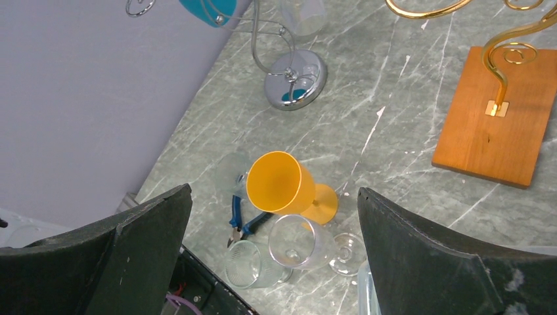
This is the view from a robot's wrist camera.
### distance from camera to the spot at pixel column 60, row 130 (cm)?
Roughly 60.4 centimetres

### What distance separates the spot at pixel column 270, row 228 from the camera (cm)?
Roughly 54.2 centimetres

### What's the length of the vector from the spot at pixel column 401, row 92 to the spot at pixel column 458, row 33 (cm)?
Roughly 14.5 centimetres

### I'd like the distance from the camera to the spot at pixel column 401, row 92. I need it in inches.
Roughly 20.4 inches

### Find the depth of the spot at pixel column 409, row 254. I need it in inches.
Roughly 3.4 inches

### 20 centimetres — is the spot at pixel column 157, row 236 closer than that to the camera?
Yes

